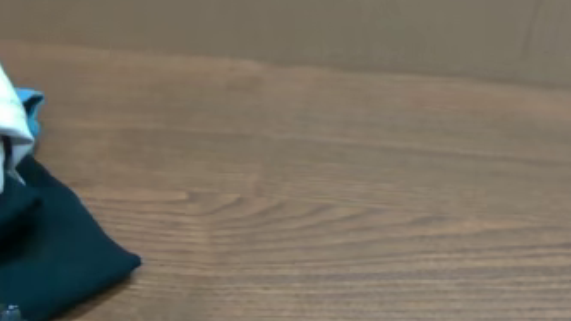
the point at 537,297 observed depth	33.8 centimetres
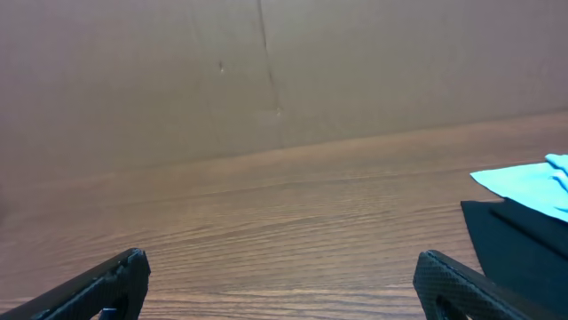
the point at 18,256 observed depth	47.2 centimetres
